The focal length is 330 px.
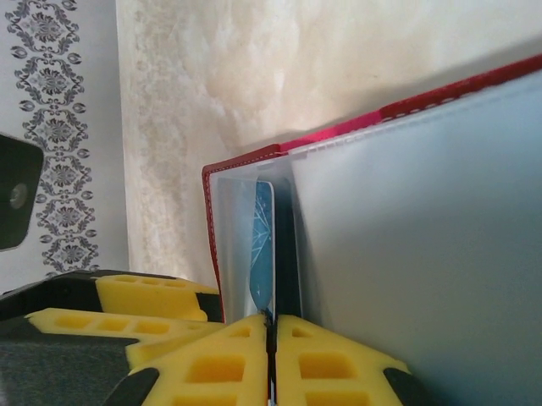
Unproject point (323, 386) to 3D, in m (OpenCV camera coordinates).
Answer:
(0.009, 0.031, 0.058)

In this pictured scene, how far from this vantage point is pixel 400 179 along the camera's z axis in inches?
2.77

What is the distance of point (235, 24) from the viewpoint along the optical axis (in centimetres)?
12.9

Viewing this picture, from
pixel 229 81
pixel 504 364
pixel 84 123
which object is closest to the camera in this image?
pixel 504 364

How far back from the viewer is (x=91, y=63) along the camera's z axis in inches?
16.52

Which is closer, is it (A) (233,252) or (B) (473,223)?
(B) (473,223)

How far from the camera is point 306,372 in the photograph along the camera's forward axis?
0.071 metres

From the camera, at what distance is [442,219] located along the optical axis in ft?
0.209

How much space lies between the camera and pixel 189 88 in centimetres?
18.0

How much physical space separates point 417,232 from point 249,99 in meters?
0.082

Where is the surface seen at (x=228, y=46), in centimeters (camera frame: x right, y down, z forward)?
(-1.8, -6.6, 13.6)

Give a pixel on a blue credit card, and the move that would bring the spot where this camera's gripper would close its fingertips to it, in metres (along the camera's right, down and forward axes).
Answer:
(264, 241), offset (-0.003, -0.024, 0.011)

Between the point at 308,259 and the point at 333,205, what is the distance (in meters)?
0.020

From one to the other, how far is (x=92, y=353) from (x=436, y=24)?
0.358 ft

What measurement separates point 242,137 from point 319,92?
0.160ft

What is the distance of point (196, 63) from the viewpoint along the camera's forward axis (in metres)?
0.168

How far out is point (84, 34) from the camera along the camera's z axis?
407 mm

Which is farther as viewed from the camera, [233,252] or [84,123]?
[84,123]
